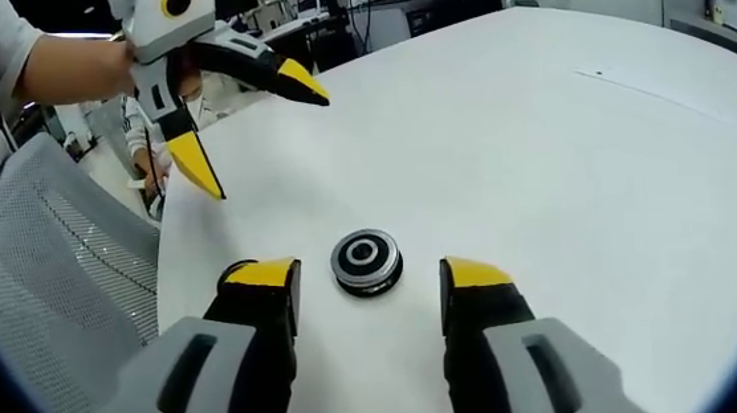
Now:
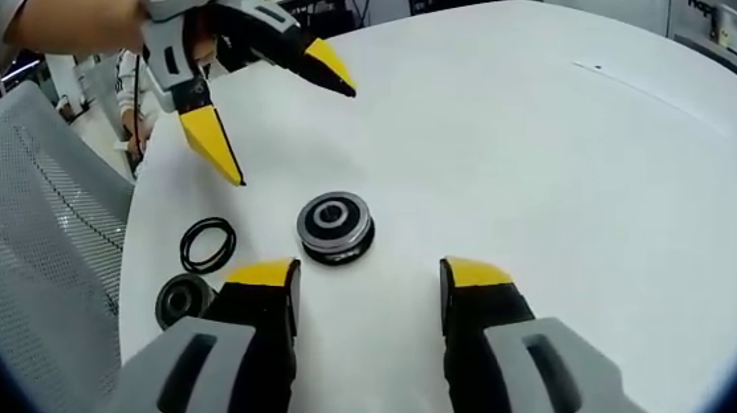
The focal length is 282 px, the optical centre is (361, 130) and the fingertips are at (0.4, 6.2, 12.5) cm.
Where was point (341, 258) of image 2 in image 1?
[374, 291]
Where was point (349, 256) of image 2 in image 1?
[381, 288]
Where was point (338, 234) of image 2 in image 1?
[370, 270]
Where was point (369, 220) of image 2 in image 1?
[397, 254]
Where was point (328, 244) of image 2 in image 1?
[361, 279]
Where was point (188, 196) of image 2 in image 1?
[211, 232]
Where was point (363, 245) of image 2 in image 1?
[394, 277]
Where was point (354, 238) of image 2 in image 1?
[385, 272]
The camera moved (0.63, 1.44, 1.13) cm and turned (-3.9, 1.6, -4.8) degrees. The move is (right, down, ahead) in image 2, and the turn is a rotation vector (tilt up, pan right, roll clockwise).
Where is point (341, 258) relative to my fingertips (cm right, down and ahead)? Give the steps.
Same point in image 1: (374, 291)
Lens distortion: large, but it mostly cancels out here
With the camera's turn undone = (374, 291) rotated by (3.9, -1.6, 4.8) degrees = (354, 267)
Parallax in x = 354 - 341 = 13 px
Pixels from centre = 354 - 361 = -7 px
Depth = (focal length * move right - pixels from centre * move ahead) / parallax = (282 * 0.63 - (-7) * 1.13) / 13 = (177.66 - (-7.91)) / 13 = 185.57 / 13 = 14.3 cm
Right of the camera: about -1.1 cm
Down from the camera: about 7.1 cm
Offset = (right, down, depth) - fingertips = (-1.1, 7.1, 14.3) - (0.4, 6.2, 12.5) = (-1.5, 0.9, 1.8) cm
Between the fingers? no
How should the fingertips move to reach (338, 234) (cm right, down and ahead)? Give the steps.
Same point in image 1: (370, 270)
Lens distortion: small
With the camera's turn undone = (370, 270) rotated by (3.9, -1.6, 4.8) degrees = (351, 247)
Parallax in x = 351 - 338 = 13 px
Pixels from centre = 351 - 361 = -10 px
Depth = (focal length * move right - pixels from centre * move ahead) / parallax = (282 * 0.63 - (-10) * 1.13) / 13 = (177.66 - (-11.3)) / 13 = 188.96 / 13 = 14.5 cm
Right of the camera: about -1.2 cm
Down from the camera: about 5.7 cm
Offset = (right, down, depth) - fingertips = (-1.2, 5.7, 14.5) - (0.4, 6.2, 12.5) = (-1.6, -0.5, 2.0) cm
Between the fingers? no
